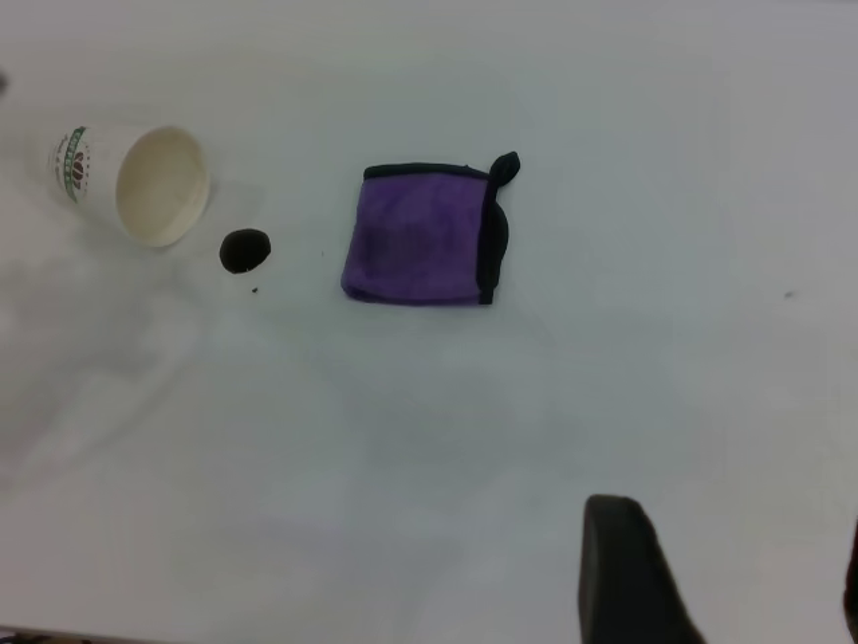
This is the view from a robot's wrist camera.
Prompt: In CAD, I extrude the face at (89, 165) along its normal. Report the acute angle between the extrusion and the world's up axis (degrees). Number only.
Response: 39

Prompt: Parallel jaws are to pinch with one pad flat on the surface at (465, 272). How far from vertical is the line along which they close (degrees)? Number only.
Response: 5

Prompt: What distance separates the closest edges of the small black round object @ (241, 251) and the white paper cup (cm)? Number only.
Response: 3.2

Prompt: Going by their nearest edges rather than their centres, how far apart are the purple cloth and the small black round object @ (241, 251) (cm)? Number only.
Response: 6.2

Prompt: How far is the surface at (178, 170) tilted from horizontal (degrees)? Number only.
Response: 80

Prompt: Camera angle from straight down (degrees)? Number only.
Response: 33

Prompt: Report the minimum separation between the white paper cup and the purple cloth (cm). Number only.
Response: 11.8

